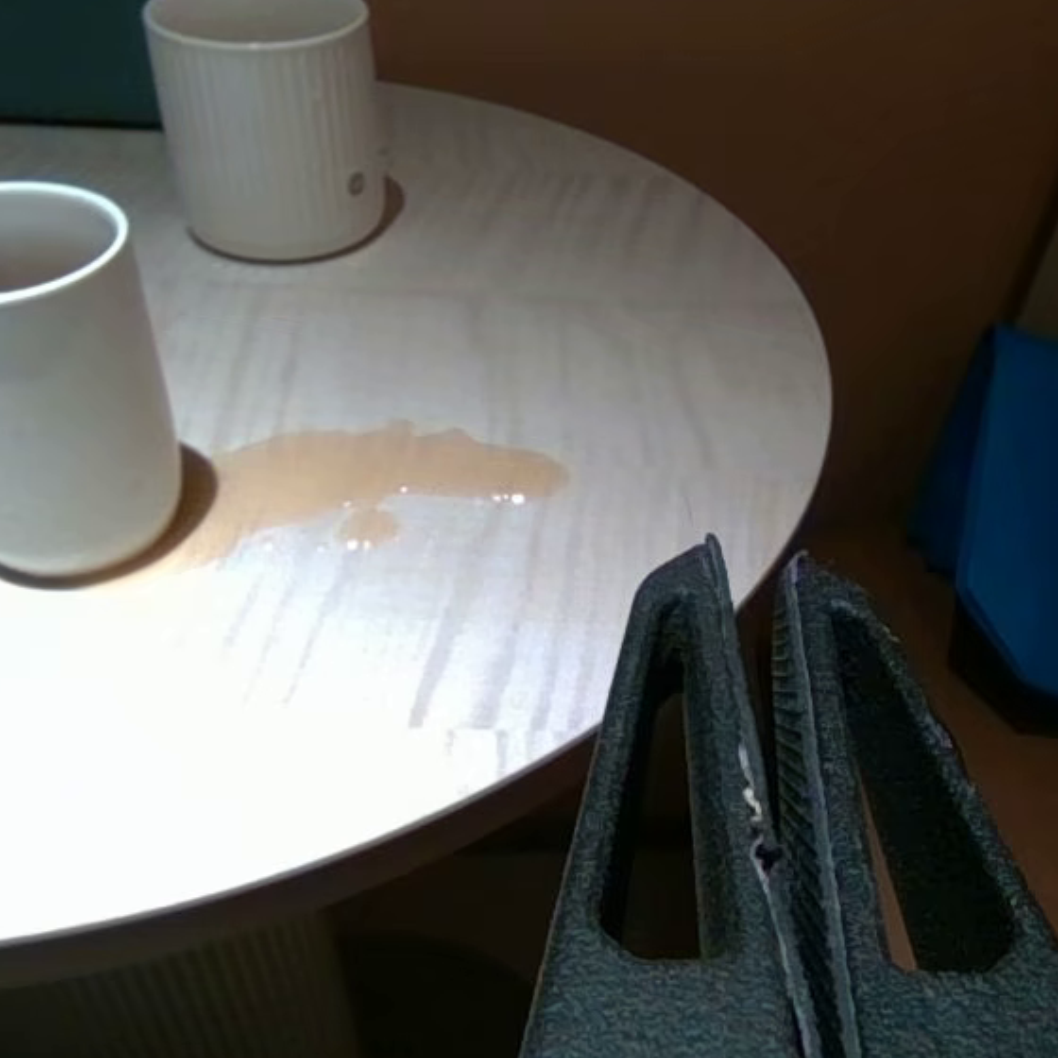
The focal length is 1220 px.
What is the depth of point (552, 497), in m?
0.42
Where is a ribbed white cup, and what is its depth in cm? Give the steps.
Position in the image: (267, 116)
Opposite edges: (167, 135), (381, 99)
Apparent size = sqrt((381 - 167)**2 + (135 - 99)**2) = 217 px
Real size ~ 9.0 cm
Distance = focal length * real size / apparent size = 1220 * 9.0 / 217 = 50.6 cm
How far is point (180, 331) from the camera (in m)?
0.49
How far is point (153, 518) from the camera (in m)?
0.38
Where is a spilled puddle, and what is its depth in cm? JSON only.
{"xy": [380, 473], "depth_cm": 42.8}
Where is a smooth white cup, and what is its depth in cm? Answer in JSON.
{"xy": [12, 376], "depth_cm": 32.0}
